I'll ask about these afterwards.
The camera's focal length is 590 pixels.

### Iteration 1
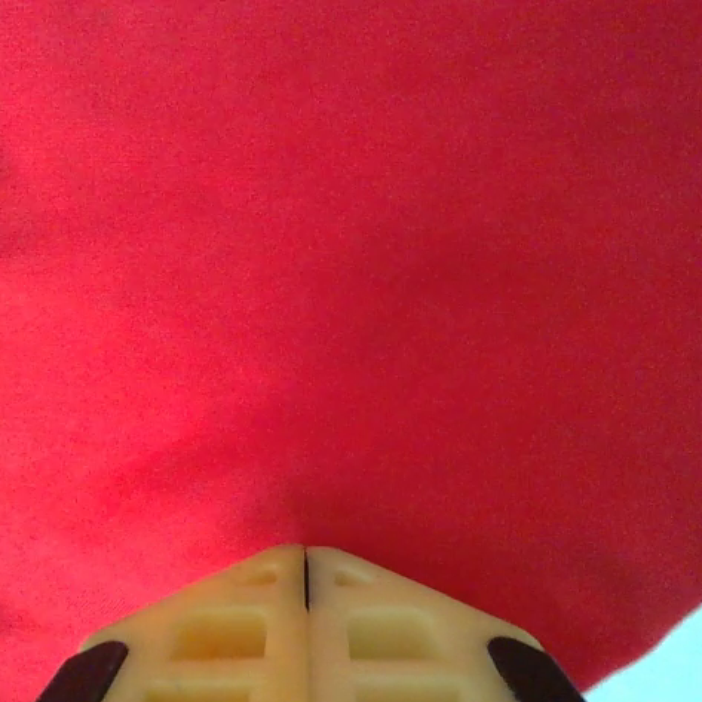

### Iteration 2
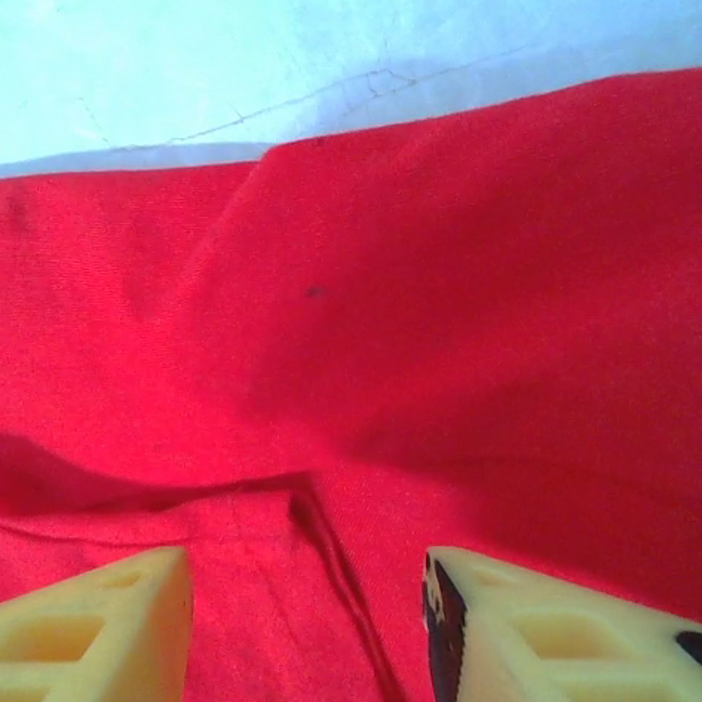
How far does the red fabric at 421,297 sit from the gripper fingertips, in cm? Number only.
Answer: 5.1
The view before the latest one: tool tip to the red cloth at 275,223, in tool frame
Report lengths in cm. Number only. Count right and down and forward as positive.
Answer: -0.5, -5.3, 1.6
